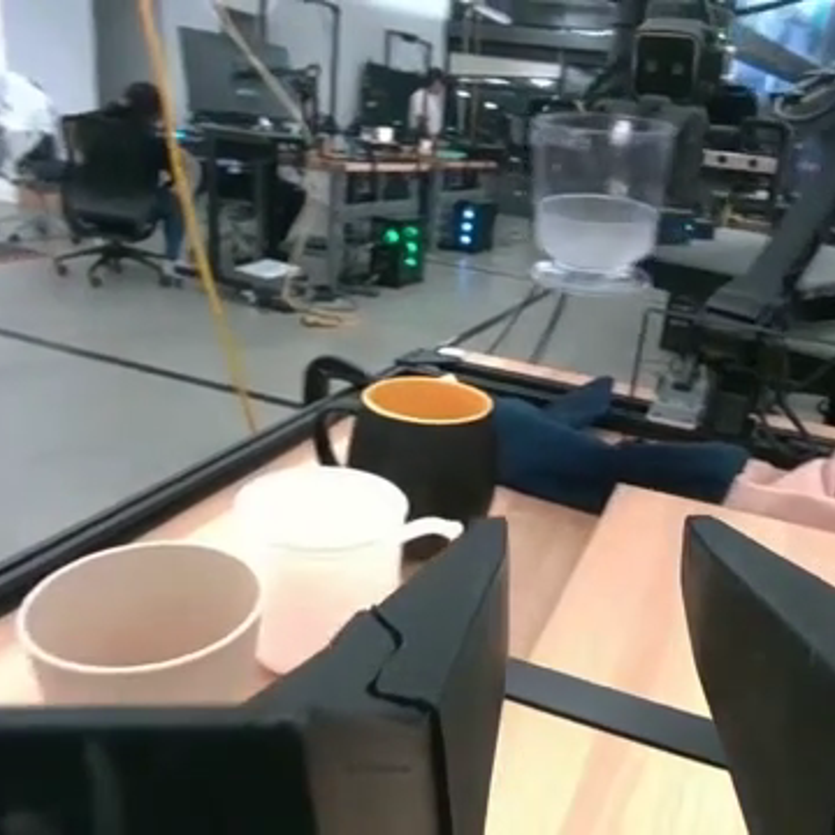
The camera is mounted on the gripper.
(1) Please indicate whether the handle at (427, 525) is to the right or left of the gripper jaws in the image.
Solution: left
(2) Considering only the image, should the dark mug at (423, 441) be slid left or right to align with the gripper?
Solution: right
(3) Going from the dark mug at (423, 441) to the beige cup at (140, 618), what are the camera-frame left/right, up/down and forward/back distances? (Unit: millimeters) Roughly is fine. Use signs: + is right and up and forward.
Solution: [-93, -69, -174]
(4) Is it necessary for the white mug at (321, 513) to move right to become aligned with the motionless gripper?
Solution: yes
